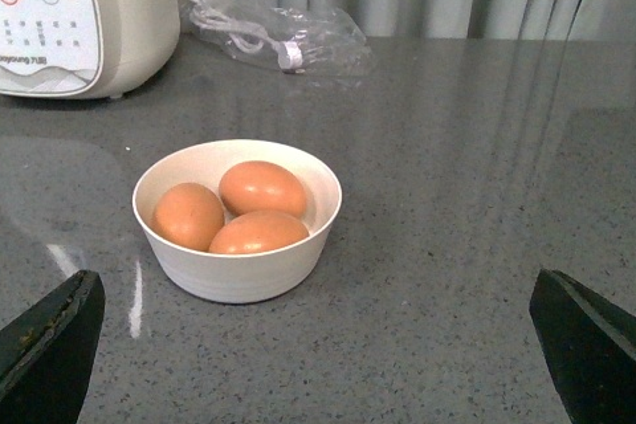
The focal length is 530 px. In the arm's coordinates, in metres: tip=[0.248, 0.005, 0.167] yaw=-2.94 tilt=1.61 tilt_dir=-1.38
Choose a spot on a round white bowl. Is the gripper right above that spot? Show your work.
Round white bowl: pixel (236, 268)
Going straight down, the gripper lands: below the image
Error right in the image ≈ -0.024 m
Error up in the image ≈ 0.128 m
Image right, in the arm's axes = (cos(yaw), sin(yaw)) = (cos(-2.94), sin(-2.94)) = (-0.980, -0.200)
Image up, in the arm's axes = (-sin(yaw), cos(yaw)) = (0.200, -0.980)
Move = error right × image right + error up × image up = -0.024 × (-0.980, -0.200) + 0.128 × (0.200, -0.980) = (0.049, -0.121) m
Goal = tip + move = (0.248, 0.005) + (0.049, -0.121) = (0.297, -0.116) m
Distance to move = √(0.049² + (-0.121)²) = 0.131 m
Lined up (within 0.02 m)? 0.131 ≥ 0.02, so no
